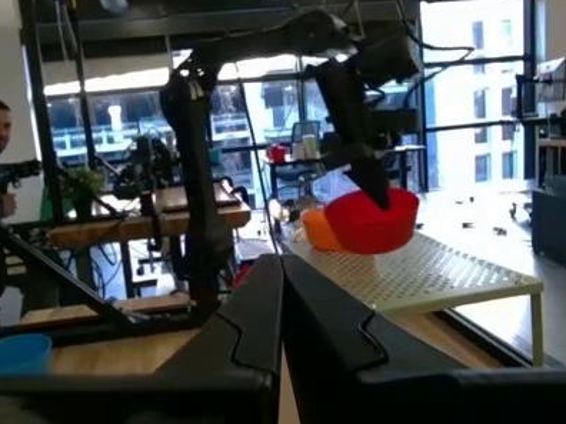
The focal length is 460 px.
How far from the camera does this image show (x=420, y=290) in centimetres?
53.0

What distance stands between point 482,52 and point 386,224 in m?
4.999

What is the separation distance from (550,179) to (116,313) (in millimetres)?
3845

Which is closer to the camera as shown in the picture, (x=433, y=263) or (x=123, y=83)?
(x=433, y=263)

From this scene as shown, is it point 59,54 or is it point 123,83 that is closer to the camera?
point 59,54

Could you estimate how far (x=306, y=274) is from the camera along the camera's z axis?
3.73 inches

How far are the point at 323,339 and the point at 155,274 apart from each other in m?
2.427

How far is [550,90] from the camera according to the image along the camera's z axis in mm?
4498

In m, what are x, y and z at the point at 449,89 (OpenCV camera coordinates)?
(1.734, -1.292, 4.983)

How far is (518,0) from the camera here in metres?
4.864

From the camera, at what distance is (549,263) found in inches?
143.90

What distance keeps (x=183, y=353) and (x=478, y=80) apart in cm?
550.7

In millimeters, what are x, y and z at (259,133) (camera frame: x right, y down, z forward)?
(-241, -778, 4577)

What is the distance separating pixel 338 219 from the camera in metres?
0.653

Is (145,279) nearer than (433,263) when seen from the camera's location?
No

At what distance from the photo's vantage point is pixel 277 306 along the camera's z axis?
0.079 m

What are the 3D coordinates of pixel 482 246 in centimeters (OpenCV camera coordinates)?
(167.9, 28.8, 408.5)

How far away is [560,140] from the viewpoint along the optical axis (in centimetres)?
368.2

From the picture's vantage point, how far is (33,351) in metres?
0.662

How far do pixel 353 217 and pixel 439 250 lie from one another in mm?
129

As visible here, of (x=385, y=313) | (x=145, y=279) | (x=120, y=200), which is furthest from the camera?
(x=145, y=279)

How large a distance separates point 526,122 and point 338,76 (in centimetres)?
475.6

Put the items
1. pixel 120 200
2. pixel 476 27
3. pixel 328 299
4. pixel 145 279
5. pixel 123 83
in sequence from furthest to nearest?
pixel 476 27 > pixel 123 83 > pixel 145 279 > pixel 120 200 > pixel 328 299
